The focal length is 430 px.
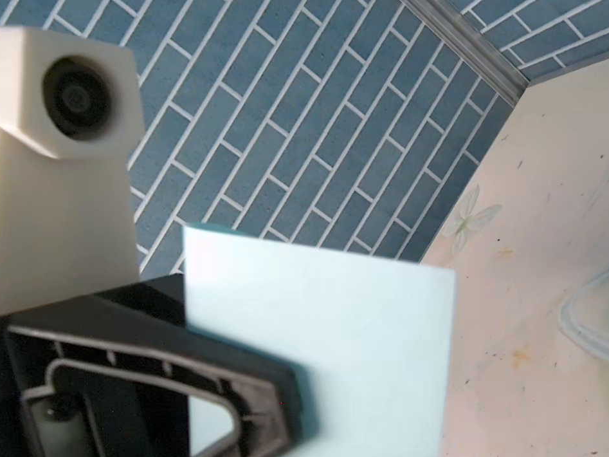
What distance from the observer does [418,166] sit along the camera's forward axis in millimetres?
700

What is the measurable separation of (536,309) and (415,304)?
1.138 ft

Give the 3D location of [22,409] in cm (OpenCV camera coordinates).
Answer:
(-6.8, 4.2, 11.1)

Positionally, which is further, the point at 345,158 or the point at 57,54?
the point at 345,158

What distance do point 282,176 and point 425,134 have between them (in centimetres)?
24.0

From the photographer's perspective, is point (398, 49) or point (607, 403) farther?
point (398, 49)

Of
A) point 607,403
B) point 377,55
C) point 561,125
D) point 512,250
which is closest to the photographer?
point 607,403

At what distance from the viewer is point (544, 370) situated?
0.322 meters

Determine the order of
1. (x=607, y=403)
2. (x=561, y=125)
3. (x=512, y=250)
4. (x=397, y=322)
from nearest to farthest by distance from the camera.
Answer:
(x=397, y=322) < (x=607, y=403) < (x=512, y=250) < (x=561, y=125)

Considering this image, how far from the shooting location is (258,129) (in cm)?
65.7

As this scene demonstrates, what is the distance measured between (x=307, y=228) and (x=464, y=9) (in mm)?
384

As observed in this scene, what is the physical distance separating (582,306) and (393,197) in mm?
396

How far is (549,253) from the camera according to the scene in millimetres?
392

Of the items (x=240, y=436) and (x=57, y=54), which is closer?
(x=240, y=436)

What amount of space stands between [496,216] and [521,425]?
0.848ft

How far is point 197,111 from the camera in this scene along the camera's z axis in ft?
2.104

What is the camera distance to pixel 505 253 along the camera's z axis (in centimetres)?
45.4

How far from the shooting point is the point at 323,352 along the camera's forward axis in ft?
0.297

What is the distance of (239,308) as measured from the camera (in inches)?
3.93

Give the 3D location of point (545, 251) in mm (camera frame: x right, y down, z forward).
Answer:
(235, 21, 398)

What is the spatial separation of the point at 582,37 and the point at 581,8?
4.7cm

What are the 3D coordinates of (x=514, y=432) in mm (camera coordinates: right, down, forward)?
(165, 149, 314)

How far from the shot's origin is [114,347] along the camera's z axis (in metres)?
0.100
